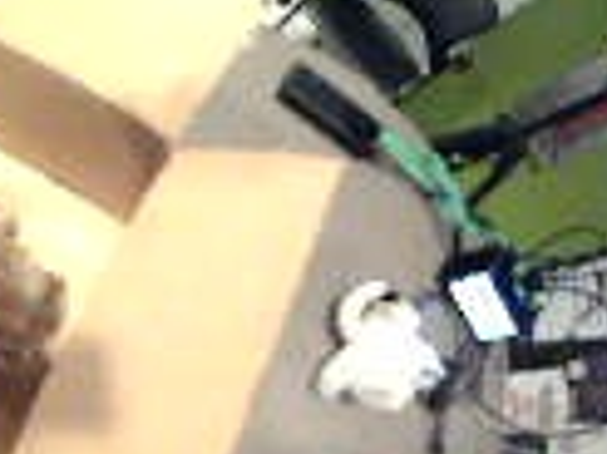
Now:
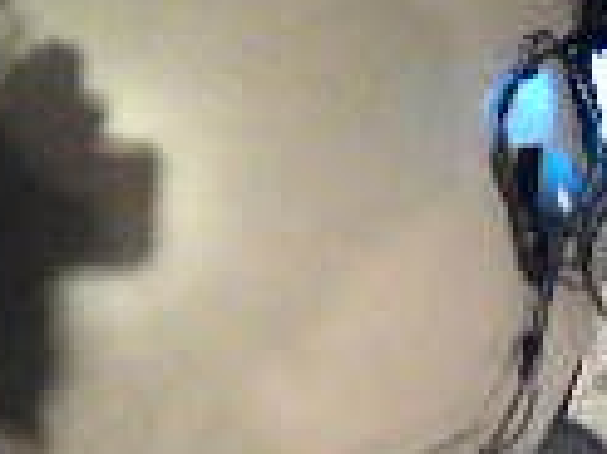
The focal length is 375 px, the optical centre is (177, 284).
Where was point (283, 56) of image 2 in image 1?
[298, 361]
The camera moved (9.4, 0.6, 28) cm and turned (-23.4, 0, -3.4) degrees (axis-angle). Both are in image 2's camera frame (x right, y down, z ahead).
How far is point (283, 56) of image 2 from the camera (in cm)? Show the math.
Match in image 1: (298, 361)
Lens distortion: too large to triangulate
Depth by eye ≈ 10.8 cm
